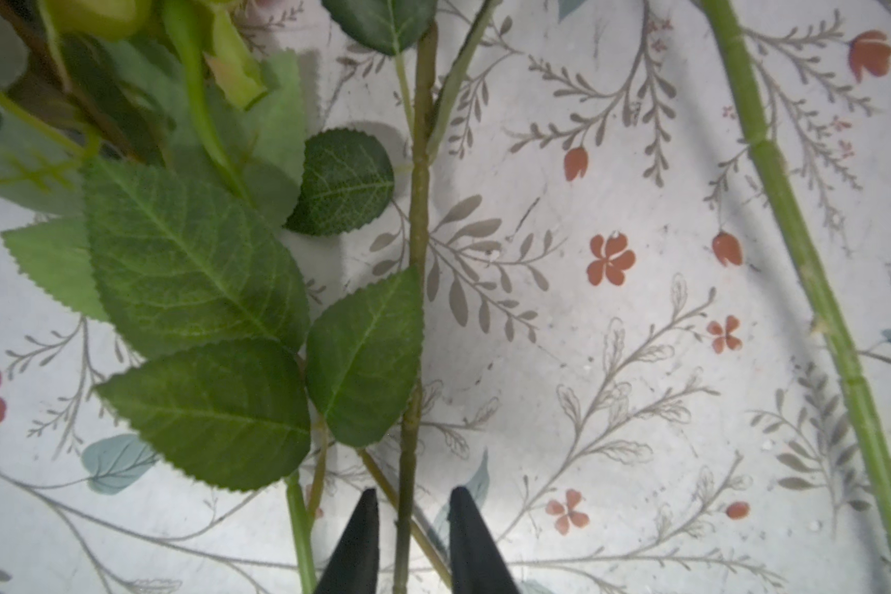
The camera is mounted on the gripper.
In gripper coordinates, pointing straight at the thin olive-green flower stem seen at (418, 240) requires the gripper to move up.
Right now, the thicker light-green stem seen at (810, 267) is 5.8 inches from the gripper tips.
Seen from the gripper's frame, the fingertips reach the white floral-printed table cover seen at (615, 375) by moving 2.7 inches to the right, 0.7 inches up and 1.2 inches forward.
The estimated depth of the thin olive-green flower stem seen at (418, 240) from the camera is 4.4 inches.
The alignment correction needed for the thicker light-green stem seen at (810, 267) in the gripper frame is 5.2 inches to the right and 1.9 inches up.
